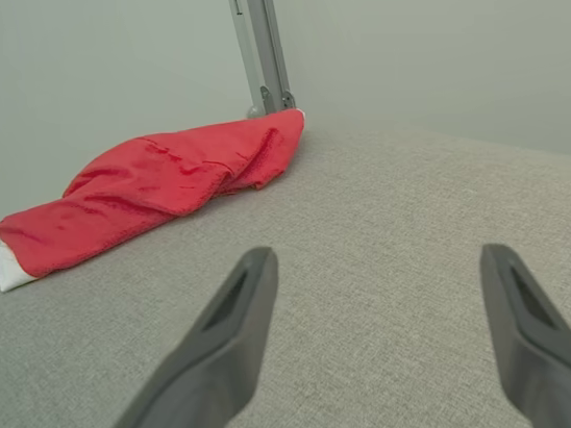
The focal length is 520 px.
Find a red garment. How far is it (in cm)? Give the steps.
Pixel: (152, 185)
Opposite edges: (4, 244), (303, 118)
Apparent size = √((303 − 4)² + (244 − 118)²) = 324 px
Actual size ≈ 29.4 cm
Depth = focal length × actual size ÷ apparent size = 520 × 29.4 ÷ 324 = 47.2 cm
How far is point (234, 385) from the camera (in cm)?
8.3
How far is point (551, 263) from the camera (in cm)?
32.4
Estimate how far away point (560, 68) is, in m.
0.773
